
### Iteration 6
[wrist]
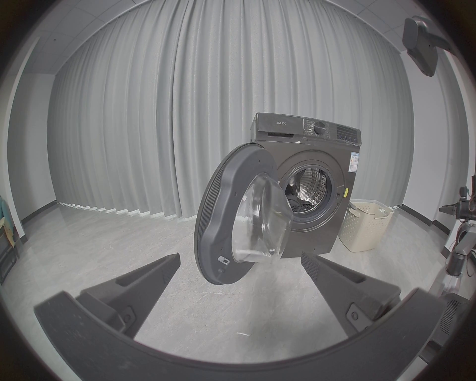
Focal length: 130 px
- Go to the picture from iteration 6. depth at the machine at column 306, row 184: 87.5 centimetres

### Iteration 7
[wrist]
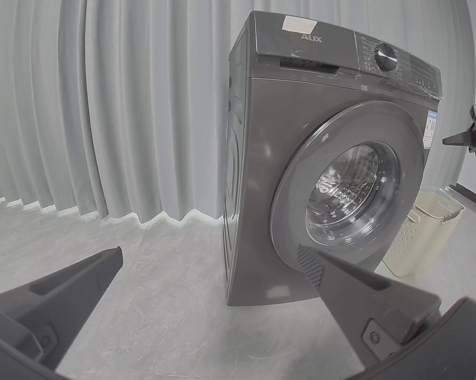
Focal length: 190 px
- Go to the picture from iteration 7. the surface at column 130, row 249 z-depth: 79.7 centimetres
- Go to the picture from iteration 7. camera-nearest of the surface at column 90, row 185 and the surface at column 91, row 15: The surface at column 91, row 15
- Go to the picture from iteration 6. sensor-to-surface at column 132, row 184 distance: 115.0 centimetres
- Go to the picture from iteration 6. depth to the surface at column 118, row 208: 124.9 centimetres
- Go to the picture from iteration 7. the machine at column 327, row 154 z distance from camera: 37.8 centimetres
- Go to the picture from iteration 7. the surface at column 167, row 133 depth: 78.2 centimetres
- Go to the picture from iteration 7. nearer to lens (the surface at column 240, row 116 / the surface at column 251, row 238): The surface at column 240, row 116
